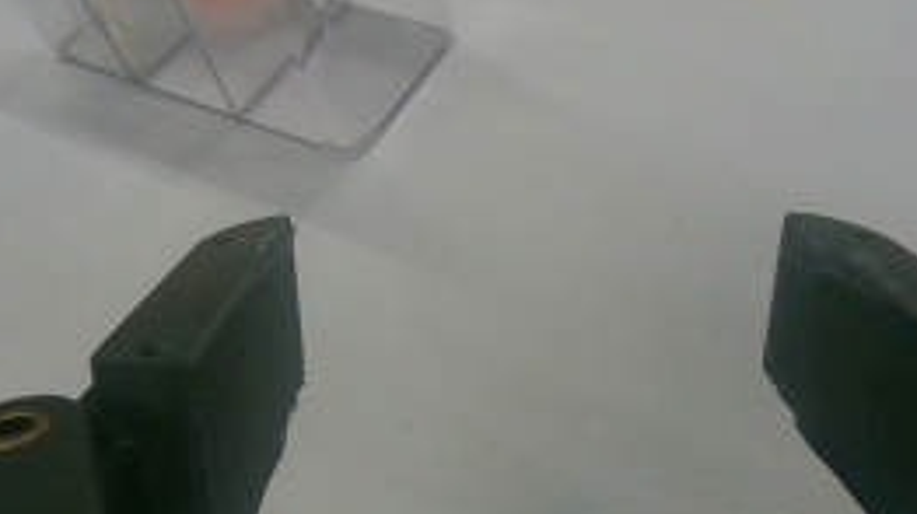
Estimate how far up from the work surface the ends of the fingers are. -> 5.7 centimetres.
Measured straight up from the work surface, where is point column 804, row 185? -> 0.0 centimetres.
